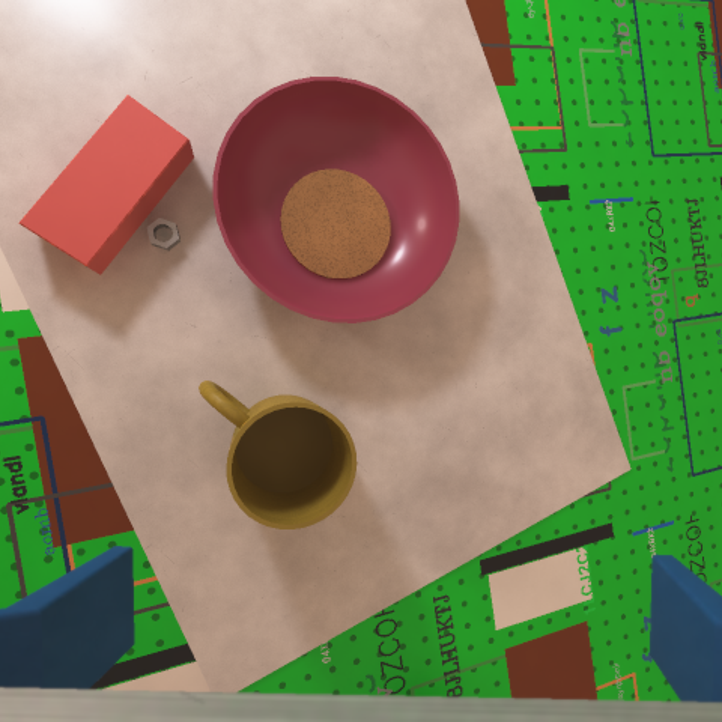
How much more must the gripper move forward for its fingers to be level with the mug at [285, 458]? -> About 32 cm along the axis.
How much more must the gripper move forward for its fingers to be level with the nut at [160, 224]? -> About 29 cm along the axis.
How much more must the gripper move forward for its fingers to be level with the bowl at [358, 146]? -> About 34 cm along the axis.
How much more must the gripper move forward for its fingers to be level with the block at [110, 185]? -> About 26 cm along the axis.
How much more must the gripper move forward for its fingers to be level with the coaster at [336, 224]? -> About 33 cm along the axis.
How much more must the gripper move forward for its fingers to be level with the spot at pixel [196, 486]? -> About 30 cm along the axis.
